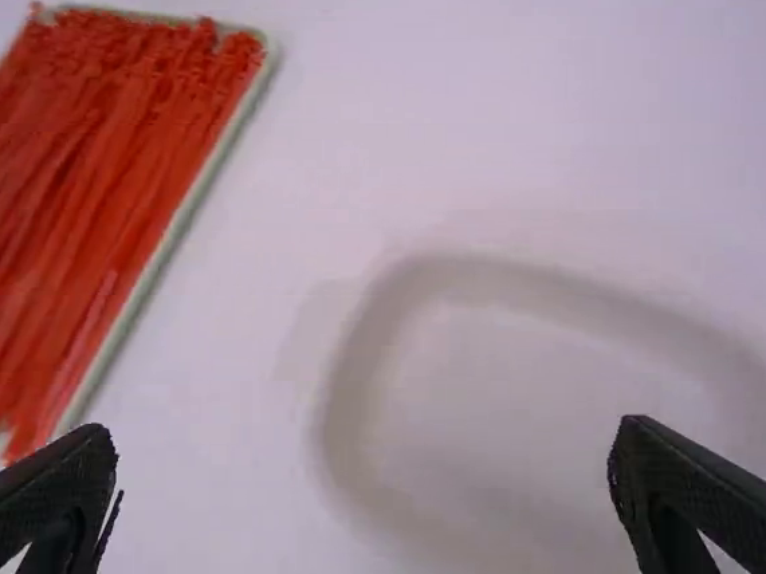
### I need to center on the pale green tray at [167, 248]. Shift left or right? Reply in plain English.
To grasp the pale green tray at [167, 248], the jaws have to slide left.

### if the hand moves 10cm straight ahead, does it still fall short of the pale green tray at [167, 248]
Answer yes or no.
Yes.

